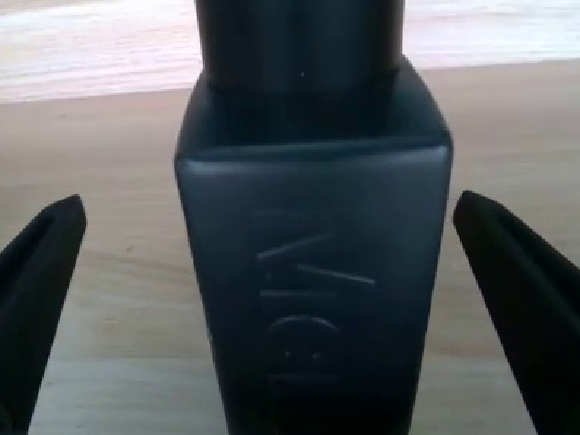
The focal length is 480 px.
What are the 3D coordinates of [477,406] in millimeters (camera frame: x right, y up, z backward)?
(53, -55, -141)

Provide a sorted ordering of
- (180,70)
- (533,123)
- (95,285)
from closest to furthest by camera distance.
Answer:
(95,285), (533,123), (180,70)

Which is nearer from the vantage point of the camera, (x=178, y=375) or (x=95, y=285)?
(x=178, y=375)

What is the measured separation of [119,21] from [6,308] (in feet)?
1.080

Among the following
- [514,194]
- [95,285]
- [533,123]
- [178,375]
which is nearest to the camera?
[178,375]

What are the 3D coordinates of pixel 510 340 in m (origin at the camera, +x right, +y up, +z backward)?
(0.045, -0.025, -0.102)

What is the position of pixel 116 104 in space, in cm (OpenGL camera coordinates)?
(-13.7, 8.9, -36.4)

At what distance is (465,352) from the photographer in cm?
15.7

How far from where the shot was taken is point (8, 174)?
0.938 feet

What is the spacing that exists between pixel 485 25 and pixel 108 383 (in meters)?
0.345

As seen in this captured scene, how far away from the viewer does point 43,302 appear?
89 mm

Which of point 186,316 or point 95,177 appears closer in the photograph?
point 186,316

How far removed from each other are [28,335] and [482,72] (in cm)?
36.1

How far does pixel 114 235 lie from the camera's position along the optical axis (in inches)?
8.71

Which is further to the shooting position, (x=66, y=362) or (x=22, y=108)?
(x=22, y=108)

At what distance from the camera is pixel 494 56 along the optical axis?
37.1cm

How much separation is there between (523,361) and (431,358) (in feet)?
0.202

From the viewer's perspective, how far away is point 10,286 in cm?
8.3

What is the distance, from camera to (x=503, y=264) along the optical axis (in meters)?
0.104

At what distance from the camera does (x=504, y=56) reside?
1.218 ft

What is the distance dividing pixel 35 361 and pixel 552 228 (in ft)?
0.709

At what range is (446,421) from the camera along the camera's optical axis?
138 mm

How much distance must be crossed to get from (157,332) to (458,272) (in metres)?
0.116
